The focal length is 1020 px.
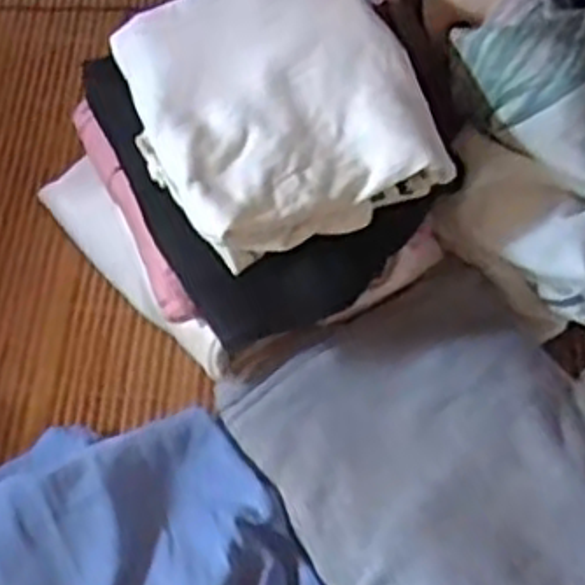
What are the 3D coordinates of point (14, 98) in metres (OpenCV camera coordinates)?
(-0.253, -0.176, 0.918)

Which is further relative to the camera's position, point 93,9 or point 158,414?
point 93,9

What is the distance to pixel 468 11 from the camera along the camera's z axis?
0.807 m

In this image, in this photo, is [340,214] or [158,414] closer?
[340,214]

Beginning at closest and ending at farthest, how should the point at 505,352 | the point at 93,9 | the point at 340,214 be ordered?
the point at 340,214 → the point at 505,352 → the point at 93,9

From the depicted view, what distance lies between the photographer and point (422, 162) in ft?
2.091

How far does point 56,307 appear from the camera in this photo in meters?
0.801

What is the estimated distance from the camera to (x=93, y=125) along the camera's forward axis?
30.91 inches

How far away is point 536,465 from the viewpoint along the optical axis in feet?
2.174

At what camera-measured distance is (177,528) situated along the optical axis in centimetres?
66.0

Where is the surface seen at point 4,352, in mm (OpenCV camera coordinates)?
(-224, 47, 781)

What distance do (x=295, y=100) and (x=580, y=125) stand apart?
19.1 cm

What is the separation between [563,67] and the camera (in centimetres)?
69.2

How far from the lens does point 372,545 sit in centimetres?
64.2

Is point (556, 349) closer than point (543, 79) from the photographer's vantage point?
No

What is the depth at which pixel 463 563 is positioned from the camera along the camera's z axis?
616 mm

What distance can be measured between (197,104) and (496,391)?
0.909ft

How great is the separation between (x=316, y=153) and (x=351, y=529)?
241 mm

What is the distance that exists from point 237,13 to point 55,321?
27.6 centimetres

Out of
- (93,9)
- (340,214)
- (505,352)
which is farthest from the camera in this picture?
(93,9)

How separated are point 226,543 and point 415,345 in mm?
190

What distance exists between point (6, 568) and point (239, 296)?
0.226 meters

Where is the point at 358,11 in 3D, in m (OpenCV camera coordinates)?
(0.044, -0.191, 0.697)
